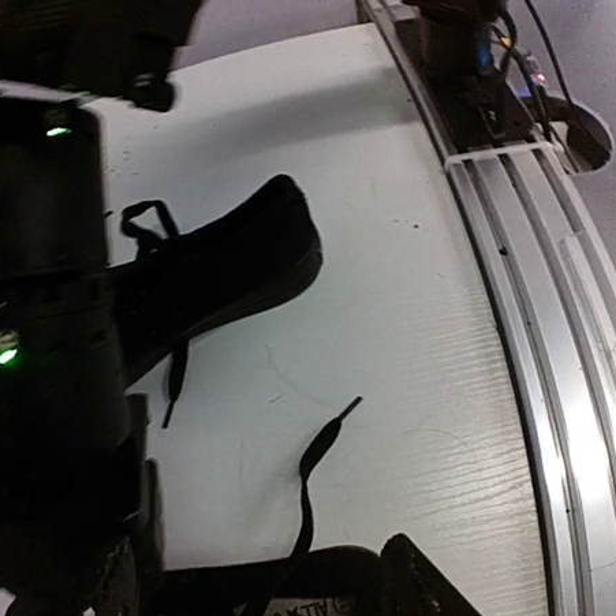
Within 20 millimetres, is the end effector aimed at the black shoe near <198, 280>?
nope
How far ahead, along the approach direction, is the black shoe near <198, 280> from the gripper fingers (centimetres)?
20.2
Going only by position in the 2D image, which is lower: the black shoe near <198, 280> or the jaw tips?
the jaw tips
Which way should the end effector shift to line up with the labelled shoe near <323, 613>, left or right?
right
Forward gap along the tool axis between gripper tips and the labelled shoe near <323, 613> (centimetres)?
5.6
